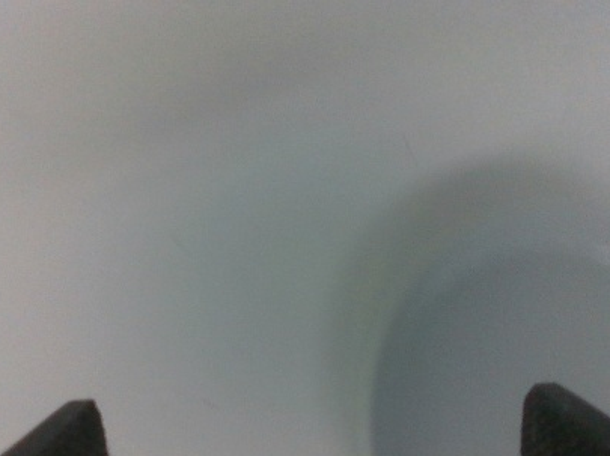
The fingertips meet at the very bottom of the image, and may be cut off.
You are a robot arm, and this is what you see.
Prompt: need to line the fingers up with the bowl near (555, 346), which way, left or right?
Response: right

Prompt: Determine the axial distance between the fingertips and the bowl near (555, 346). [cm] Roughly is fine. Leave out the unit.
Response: 18

